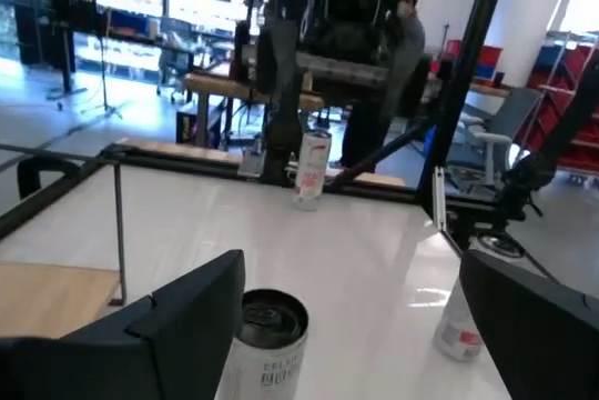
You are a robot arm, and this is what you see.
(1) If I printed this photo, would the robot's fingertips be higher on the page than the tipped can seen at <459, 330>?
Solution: Yes.
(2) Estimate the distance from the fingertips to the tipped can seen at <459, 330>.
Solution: The gap is 39.2 cm.
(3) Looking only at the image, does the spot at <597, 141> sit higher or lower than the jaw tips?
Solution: The spot at <597, 141> is higher in the image.
